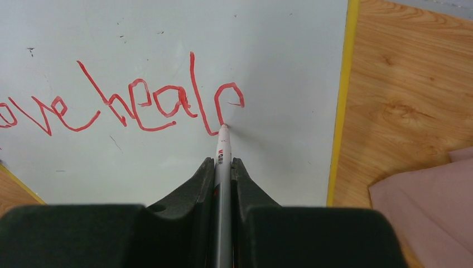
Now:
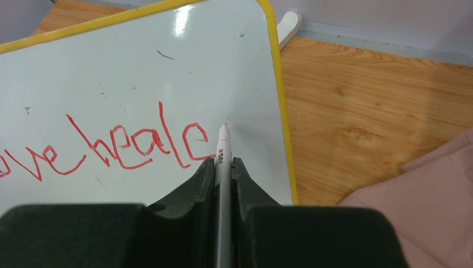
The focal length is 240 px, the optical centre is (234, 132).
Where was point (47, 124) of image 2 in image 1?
[55, 70]
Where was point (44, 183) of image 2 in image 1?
[54, 138]
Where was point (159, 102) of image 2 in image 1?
[191, 53]
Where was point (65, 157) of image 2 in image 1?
[76, 112]
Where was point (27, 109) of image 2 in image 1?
[31, 50]
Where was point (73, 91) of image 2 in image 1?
[85, 30]
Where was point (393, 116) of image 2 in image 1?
[448, 95]
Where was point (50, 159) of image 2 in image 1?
[60, 113]
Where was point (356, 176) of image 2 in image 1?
[394, 158]
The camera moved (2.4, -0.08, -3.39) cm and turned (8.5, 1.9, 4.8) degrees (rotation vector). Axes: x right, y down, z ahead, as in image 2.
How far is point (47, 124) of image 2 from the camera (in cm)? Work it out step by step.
In image 1: (55, 70)
Lens distortion: small
Without the rotation = (55, 70) rotated by (-8.5, -1.9, -4.8) degrees = (43, 121)
Parallax in x = 43 - 47 = -4 px, too small to triangulate
Estimated depth: about 20.6 cm
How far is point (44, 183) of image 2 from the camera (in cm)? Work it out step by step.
In image 1: (54, 138)
Lens distortion: small
Without the rotation = (54, 138) rotated by (-8.5, -1.9, -4.8) degrees = (40, 191)
Parallax in y = 191 - 183 = 8 px, too small to triangulate
Estimated depth: about 24.5 cm
